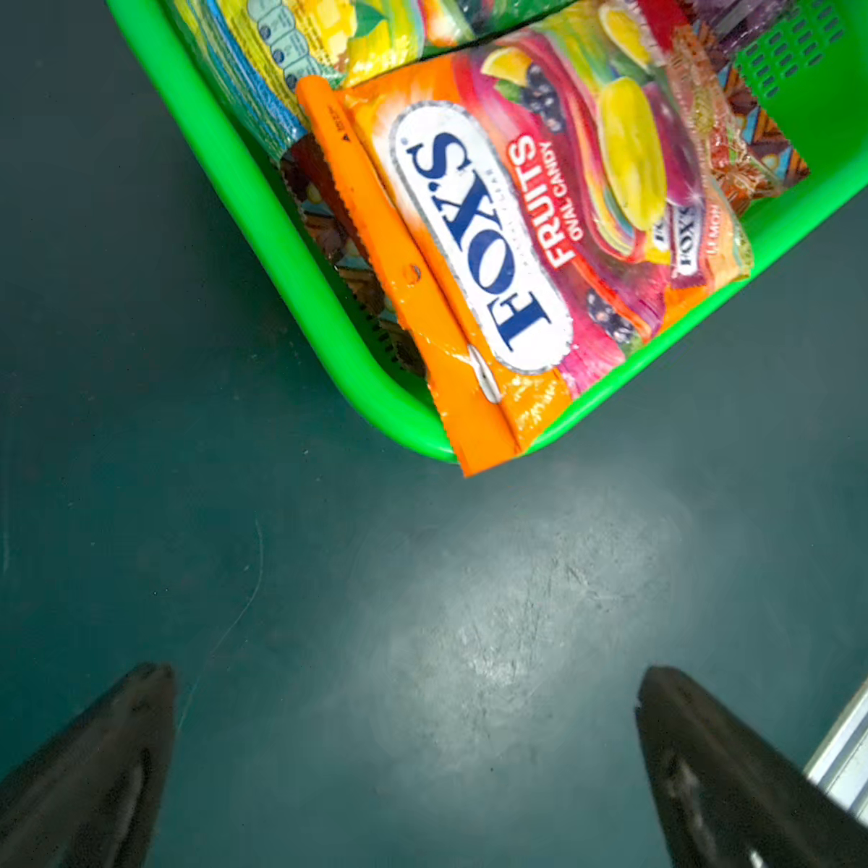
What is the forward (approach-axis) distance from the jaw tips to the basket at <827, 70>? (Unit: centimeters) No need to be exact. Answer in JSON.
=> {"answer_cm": 28}
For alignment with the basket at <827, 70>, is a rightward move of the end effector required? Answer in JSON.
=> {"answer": true}
